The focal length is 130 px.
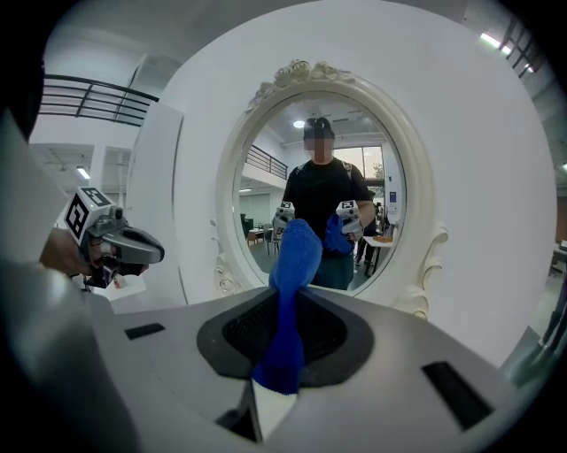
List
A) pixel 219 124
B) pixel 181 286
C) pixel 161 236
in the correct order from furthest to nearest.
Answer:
pixel 181 286 → pixel 161 236 → pixel 219 124

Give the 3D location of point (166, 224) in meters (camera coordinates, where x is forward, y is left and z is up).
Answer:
(0.675, 0.753, -0.004)

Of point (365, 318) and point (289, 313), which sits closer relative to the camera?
point (365, 318)

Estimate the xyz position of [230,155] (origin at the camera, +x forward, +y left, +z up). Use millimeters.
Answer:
(367, 169, 210)

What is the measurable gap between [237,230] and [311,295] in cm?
37.6

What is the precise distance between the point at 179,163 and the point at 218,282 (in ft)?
2.460

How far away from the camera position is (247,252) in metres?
0.426

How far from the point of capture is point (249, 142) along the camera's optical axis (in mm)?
377

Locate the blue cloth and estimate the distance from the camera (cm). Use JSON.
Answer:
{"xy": [289, 292], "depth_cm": 9.9}

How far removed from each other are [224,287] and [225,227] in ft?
0.695

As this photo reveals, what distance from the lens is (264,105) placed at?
306 millimetres

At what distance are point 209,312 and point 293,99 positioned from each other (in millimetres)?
464

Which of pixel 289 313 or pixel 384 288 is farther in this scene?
pixel 384 288

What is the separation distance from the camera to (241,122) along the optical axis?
335 mm

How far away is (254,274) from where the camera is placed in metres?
0.391

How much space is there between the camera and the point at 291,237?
4.62 inches

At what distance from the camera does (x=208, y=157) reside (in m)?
0.488

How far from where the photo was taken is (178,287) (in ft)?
2.391
